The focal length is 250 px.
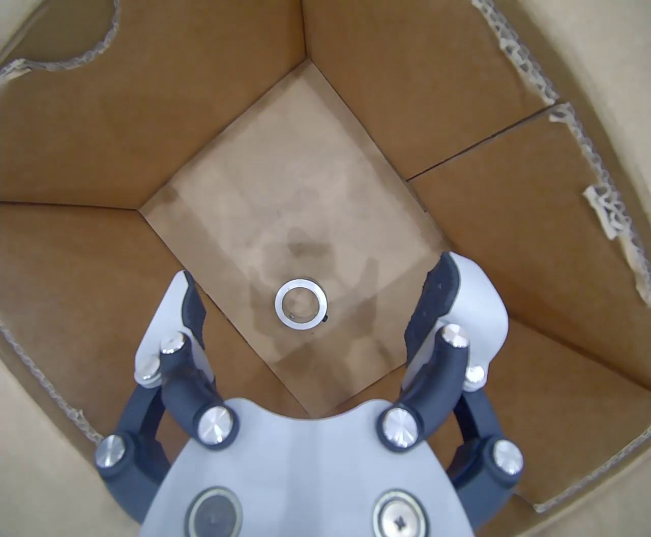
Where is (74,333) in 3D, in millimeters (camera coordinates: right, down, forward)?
(-138, 41, 128)

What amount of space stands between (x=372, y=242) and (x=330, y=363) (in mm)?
131

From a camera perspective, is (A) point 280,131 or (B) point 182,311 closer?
(B) point 182,311

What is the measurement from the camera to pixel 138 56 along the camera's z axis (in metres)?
0.102

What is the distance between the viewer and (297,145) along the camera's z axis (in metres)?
0.221

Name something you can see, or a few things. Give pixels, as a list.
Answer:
- ring (300, 304)

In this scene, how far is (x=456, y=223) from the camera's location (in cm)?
19.0

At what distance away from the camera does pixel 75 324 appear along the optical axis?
0.432 ft

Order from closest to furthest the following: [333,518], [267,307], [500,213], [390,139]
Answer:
1. [333,518]
2. [500,213]
3. [390,139]
4. [267,307]

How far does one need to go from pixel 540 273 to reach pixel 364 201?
14.2cm

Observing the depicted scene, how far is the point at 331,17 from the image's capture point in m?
0.130

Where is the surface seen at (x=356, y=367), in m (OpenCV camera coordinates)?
(0.039, 0.111, 0.248)

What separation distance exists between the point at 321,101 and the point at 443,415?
0.243m

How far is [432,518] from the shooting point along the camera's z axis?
4.3cm

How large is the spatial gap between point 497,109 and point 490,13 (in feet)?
0.109

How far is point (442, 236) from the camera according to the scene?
0.745 feet

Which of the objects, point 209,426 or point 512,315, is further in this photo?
point 512,315

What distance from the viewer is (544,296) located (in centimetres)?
14.6
